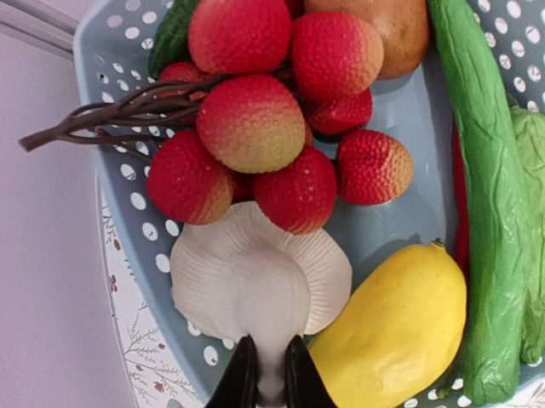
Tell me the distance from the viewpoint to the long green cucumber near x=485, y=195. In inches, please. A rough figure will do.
4 in
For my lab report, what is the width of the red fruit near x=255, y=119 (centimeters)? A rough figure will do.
4 cm
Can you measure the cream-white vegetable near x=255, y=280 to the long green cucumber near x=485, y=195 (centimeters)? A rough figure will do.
10 cm
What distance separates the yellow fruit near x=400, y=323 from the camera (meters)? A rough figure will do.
0.10 m
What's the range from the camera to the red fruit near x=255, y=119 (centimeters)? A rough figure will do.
9 cm
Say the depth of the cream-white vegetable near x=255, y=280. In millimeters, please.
103 mm
